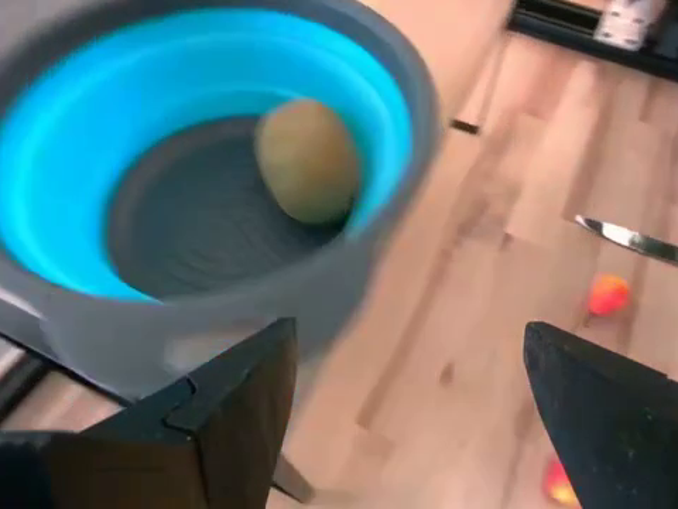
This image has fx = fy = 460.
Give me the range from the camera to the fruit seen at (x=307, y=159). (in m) 0.221 m
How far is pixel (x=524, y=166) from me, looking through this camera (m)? 0.472 m
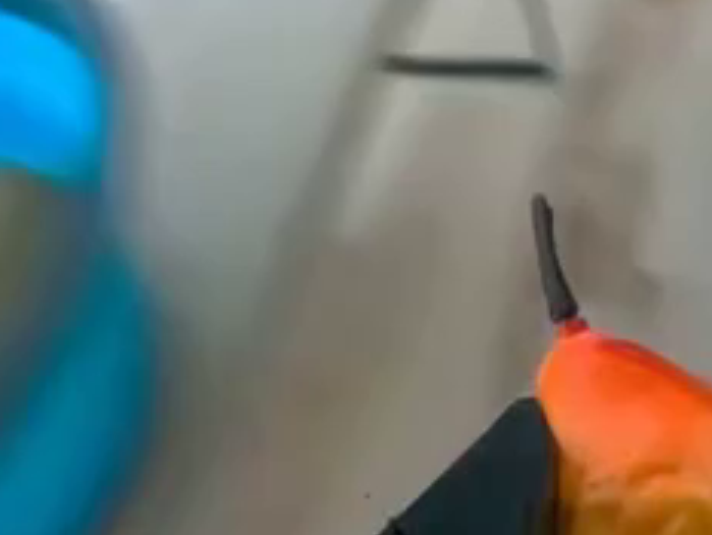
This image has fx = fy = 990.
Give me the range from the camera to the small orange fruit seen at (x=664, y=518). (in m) 0.084 m
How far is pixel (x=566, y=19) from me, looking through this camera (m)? 0.526 m
